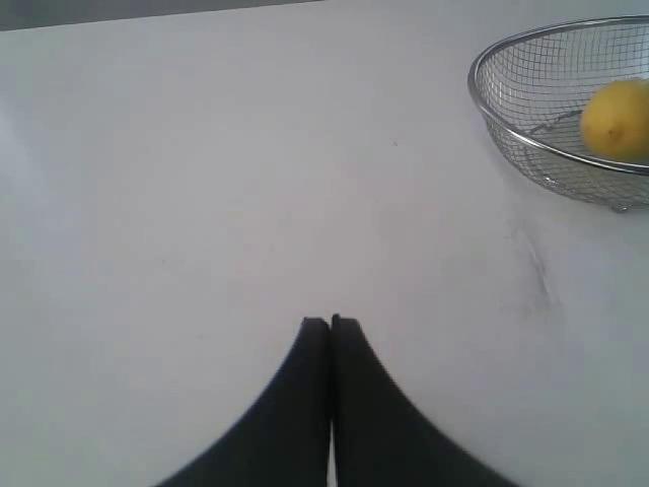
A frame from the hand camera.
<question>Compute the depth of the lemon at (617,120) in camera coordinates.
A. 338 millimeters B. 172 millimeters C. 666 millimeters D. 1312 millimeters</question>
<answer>A. 338 millimeters</answer>
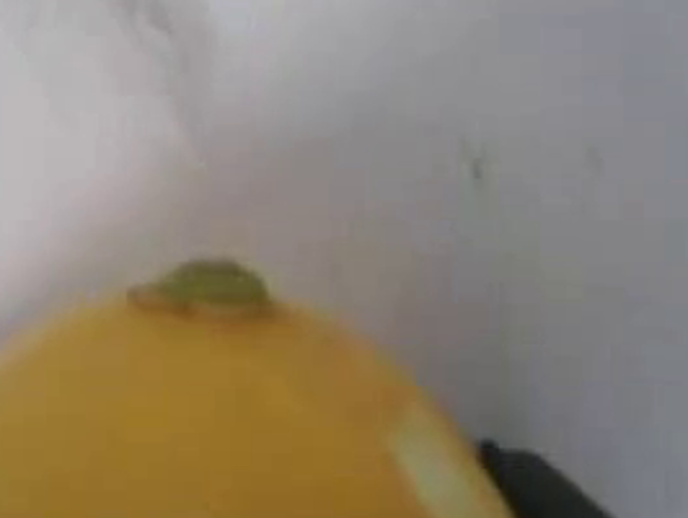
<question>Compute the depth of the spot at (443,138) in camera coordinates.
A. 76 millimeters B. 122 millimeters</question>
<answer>B. 122 millimeters</answer>
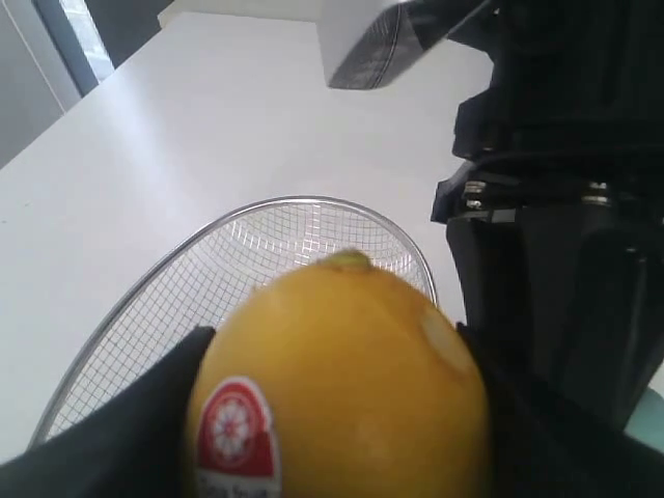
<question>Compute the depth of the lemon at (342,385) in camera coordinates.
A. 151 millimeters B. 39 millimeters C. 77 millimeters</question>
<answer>C. 77 millimeters</answer>
